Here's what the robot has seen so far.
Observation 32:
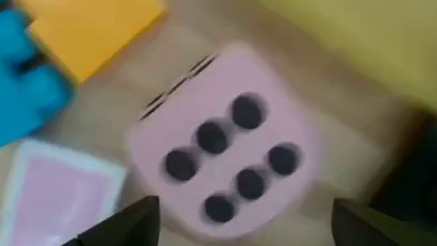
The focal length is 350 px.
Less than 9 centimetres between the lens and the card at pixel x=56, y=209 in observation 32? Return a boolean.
false
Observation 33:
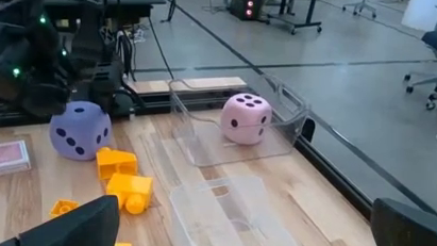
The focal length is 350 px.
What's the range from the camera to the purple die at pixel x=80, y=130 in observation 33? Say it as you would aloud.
fifty-eight centimetres
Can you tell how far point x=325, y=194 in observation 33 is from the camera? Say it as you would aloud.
sixty-two centimetres
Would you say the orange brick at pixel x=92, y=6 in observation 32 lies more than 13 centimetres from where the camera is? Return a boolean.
true
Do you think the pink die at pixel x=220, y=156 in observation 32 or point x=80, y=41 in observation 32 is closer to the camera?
the pink die at pixel x=220, y=156 in observation 32
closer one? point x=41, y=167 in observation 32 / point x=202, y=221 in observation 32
point x=202, y=221 in observation 32
